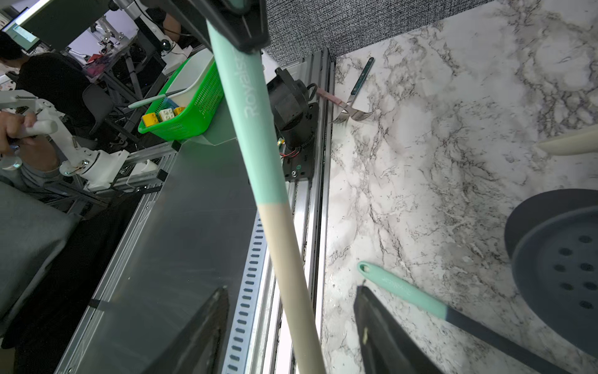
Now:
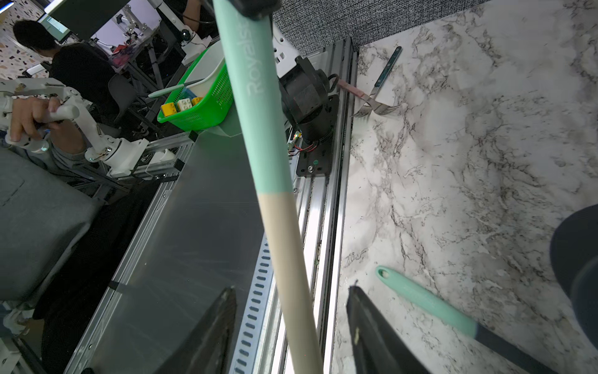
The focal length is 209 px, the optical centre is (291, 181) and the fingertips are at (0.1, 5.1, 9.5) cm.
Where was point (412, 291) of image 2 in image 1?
[390, 282]
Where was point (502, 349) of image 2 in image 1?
[469, 327]
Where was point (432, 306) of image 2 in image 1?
[408, 295]
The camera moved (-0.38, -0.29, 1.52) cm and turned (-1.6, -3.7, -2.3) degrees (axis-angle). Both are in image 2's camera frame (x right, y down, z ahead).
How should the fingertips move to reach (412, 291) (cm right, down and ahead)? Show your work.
Match in image 1: (390, 282)
Lens distortion: small, but non-square pixels can throw off triangulation
Depth by eye ~ 25.4 cm
Right of the camera ~ 14.7 cm
Down from the camera ~ 12.5 cm
From the fingertips = (right, down, depth) - fingertips = (14.7, 12.5, 25.4) - (0.1, 5.1, 9.5) = (14.6, 7.4, 15.9) cm
Between the fingers? no
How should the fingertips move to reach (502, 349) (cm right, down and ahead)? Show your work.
Match in image 1: (469, 327)
Lens distortion: small, but non-square pixels can throw off triangulation
Depth by eye ~ 20.1 cm
Right of the camera ~ 20.3 cm
Down from the camera ~ 15.0 cm
From the fingertips = (right, down, depth) - fingertips = (20.3, 15.0, 20.1) - (0.1, 5.1, 9.5) = (20.2, 9.9, 10.6) cm
Between the fingers? no
